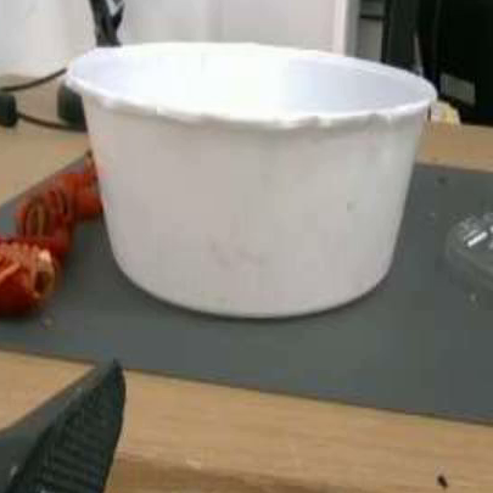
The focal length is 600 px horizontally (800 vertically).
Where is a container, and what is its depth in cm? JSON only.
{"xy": [255, 162], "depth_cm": 28.6}
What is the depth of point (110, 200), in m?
0.337
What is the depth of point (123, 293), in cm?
34.7
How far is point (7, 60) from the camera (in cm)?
87.4
